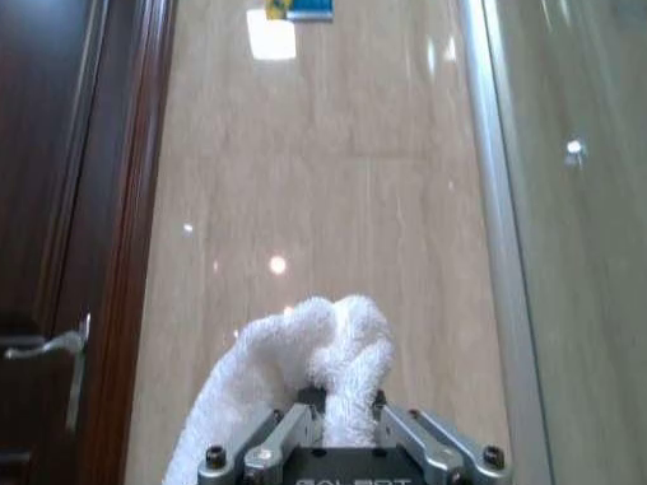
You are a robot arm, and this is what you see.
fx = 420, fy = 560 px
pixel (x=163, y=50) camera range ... 68.7 centimeters
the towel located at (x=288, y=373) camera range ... 19.7 centimeters
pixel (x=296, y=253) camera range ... 60.1 centimeters
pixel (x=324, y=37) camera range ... 72.5 centimeters
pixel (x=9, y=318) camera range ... 65.6 centimeters
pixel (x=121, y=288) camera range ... 56.1 centimeters
